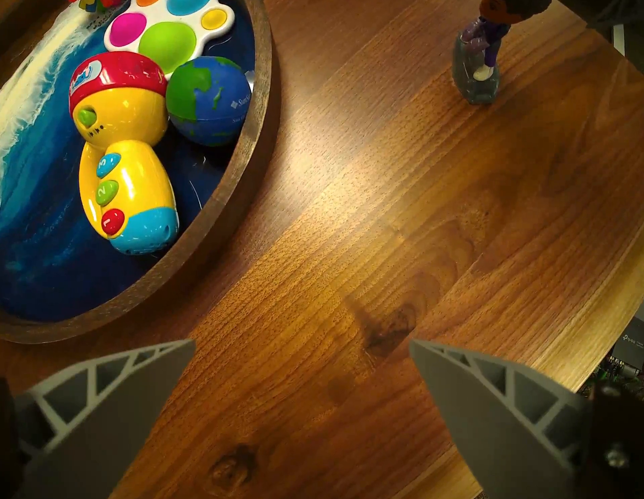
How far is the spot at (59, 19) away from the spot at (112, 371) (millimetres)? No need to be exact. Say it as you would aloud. four hundred sixty-one millimetres
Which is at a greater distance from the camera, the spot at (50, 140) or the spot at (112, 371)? the spot at (50, 140)
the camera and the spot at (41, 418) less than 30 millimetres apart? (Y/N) N
